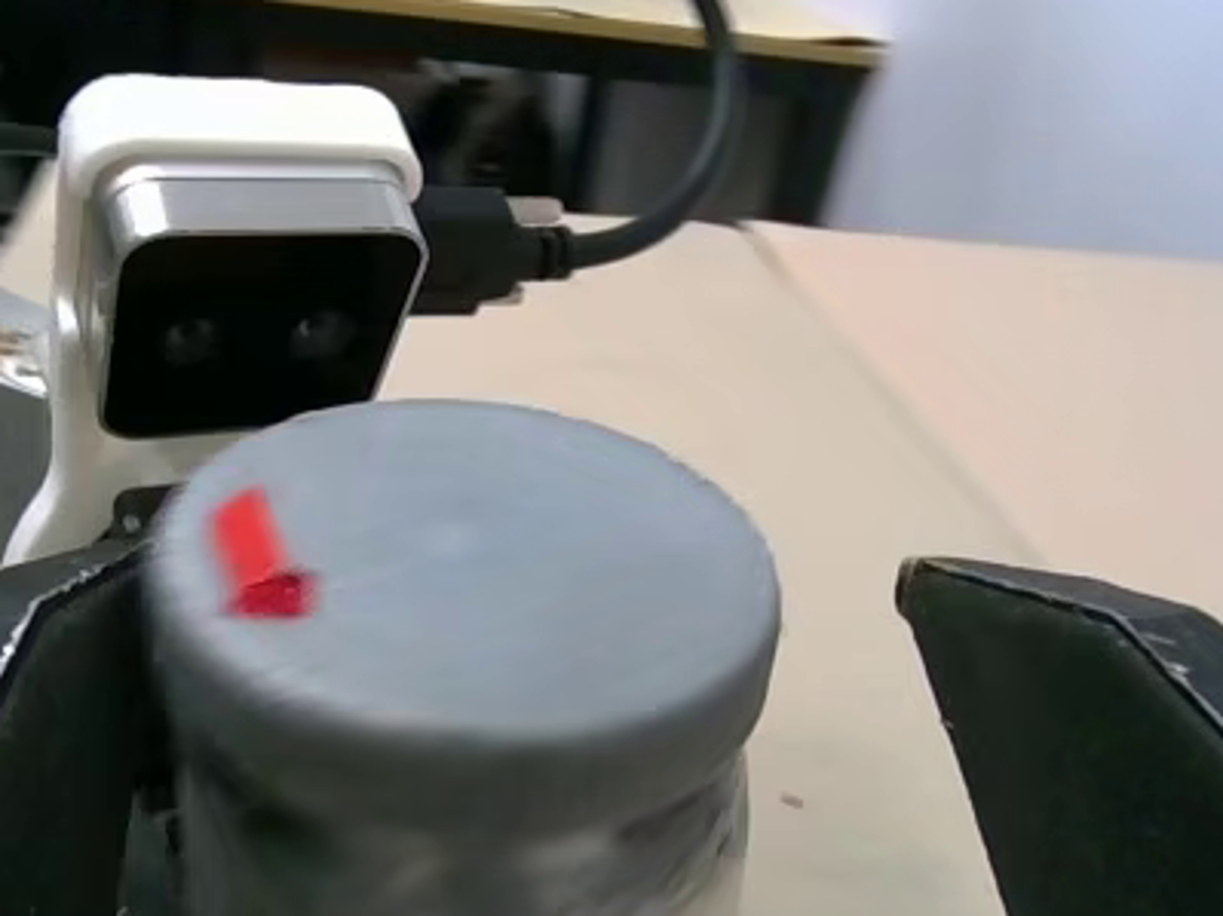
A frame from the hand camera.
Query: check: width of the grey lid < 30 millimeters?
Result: No.
